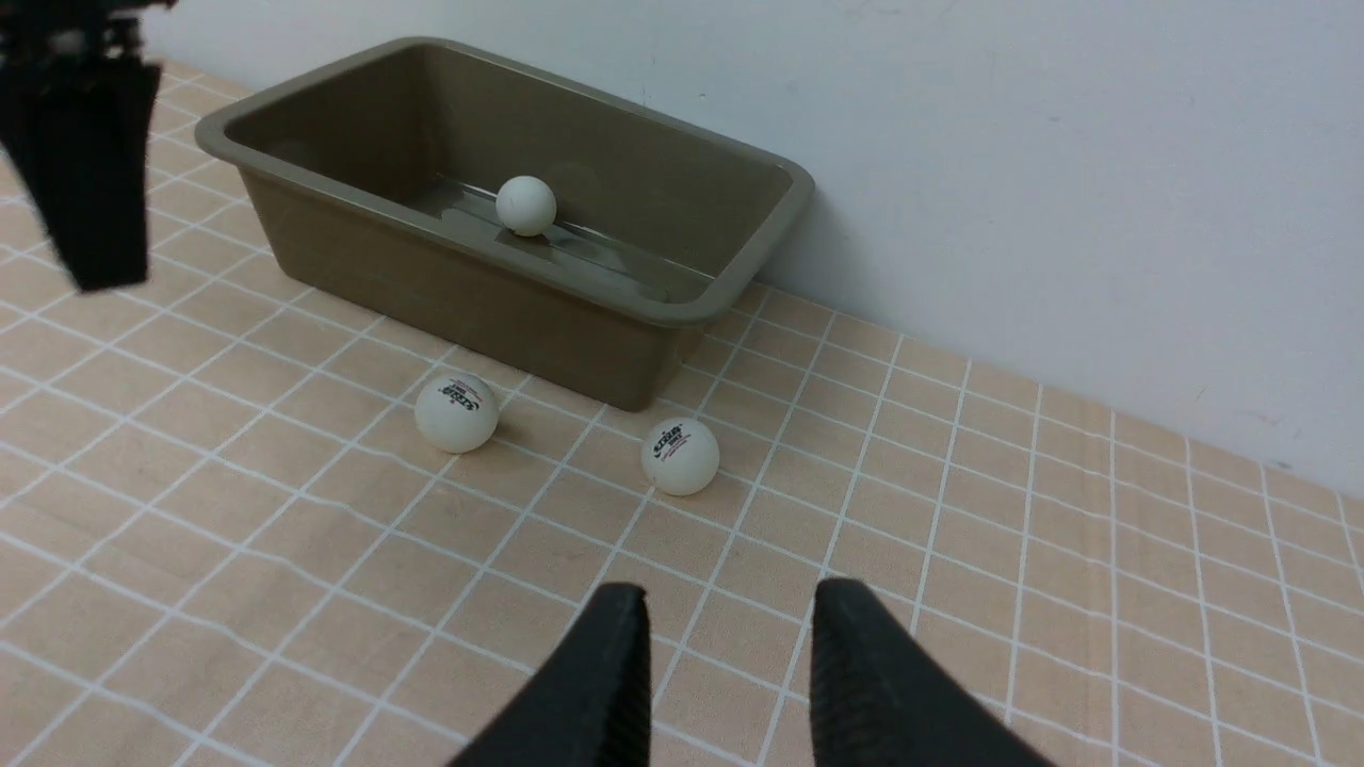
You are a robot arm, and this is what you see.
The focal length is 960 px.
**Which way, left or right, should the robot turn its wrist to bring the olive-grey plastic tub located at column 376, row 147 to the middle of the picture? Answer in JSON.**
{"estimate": "left"}

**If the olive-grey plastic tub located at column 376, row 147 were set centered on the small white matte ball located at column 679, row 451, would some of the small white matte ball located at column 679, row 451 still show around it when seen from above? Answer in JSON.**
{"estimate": "no"}

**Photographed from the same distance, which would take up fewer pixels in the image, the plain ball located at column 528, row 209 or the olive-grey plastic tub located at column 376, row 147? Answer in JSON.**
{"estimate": "the plain ball"}

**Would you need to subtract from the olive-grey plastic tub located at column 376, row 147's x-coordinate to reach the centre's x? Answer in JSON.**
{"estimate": "no"}

